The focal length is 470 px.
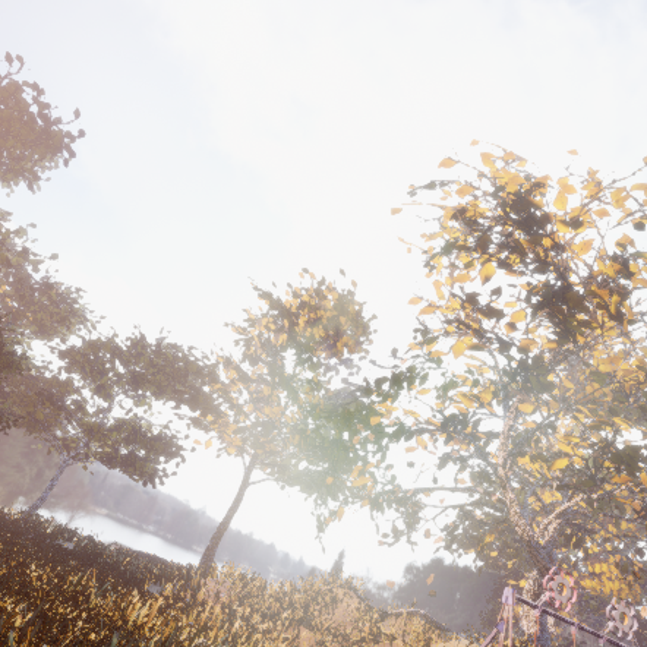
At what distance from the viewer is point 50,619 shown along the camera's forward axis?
1214 centimetres

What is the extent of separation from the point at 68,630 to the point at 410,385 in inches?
595

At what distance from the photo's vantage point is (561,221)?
23.4 meters

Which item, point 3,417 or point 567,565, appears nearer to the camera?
point 3,417

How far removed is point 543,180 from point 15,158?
3742cm

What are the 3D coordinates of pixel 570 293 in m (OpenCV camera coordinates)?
(11.21, -1.30, 20.83)

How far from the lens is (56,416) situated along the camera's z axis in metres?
38.5

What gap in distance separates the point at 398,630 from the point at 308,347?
2923 centimetres

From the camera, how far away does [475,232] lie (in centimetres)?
2234

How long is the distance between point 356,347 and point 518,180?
111ft

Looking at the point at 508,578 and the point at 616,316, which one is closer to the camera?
the point at 616,316

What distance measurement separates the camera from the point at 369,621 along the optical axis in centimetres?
2438

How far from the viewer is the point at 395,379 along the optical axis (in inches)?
850

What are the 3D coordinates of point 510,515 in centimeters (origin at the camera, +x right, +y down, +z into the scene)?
(1110, 1143, 2675)

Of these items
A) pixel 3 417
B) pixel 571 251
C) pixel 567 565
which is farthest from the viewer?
pixel 567 565

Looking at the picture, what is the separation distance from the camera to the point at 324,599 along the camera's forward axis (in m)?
25.2

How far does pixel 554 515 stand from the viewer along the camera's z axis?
1015 inches

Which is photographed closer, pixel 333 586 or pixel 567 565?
pixel 333 586

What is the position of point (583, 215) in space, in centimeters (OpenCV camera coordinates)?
(1264, -514, 2244)

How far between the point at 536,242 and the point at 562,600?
47.9 ft

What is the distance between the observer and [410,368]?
23.3 m

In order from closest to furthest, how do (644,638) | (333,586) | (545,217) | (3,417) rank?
(545,217) → (3,417) → (333,586) → (644,638)

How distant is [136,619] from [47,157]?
1453 inches
